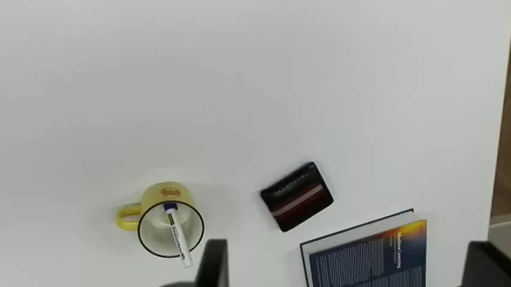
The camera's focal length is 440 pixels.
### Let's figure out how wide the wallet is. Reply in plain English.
The real-world width of the wallet is close to 4 inches.

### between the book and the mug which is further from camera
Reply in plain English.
From the camera's viewpoint, the farther of the book and the mug is the book.

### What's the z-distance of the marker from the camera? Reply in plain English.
From the lens, the marker is about 26 inches away.

